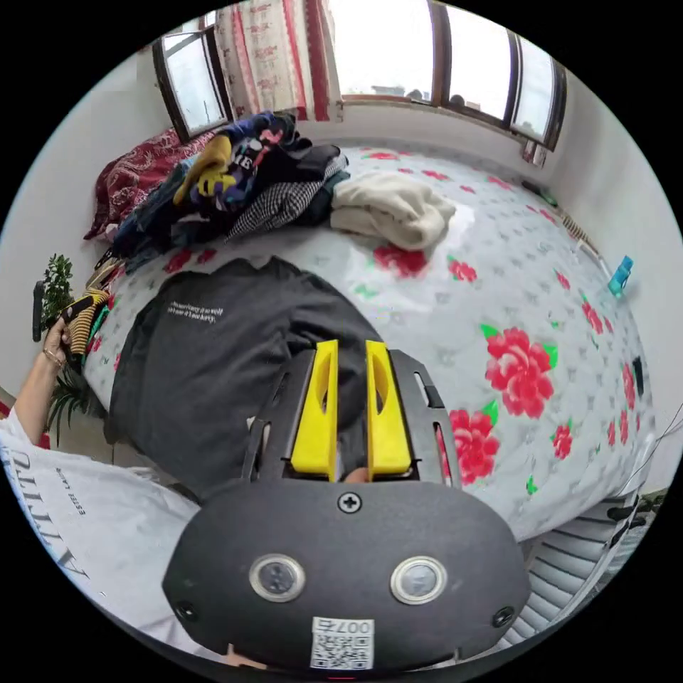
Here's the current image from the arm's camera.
The distance from the camera to point (x=262, y=254) is 44.9cm.
In this image, the depth of point (x=371, y=257) is roughly 41.3cm.
Point (x=348, y=237) is at a depth of 44.9cm.
